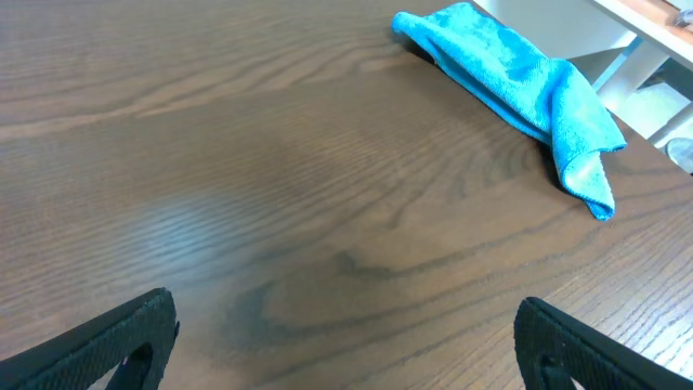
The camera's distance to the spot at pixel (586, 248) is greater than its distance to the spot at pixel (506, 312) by 4.7 centimeters.
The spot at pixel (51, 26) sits 34.1 centimeters from the camera.
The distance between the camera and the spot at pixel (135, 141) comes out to 27.9 centimeters.
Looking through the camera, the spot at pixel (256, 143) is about 30.0 centimeters away.
